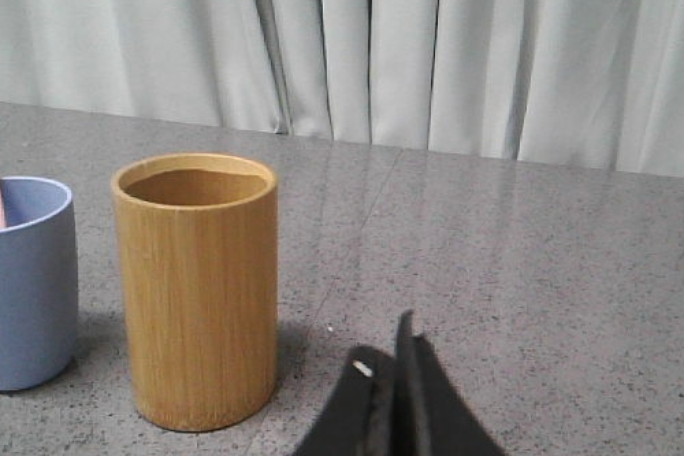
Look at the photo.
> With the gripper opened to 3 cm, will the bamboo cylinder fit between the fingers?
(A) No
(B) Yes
A
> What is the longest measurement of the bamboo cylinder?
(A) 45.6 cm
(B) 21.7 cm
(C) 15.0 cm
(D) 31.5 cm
C
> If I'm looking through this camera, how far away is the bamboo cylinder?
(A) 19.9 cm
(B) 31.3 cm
B
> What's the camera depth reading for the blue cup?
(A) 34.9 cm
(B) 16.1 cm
A
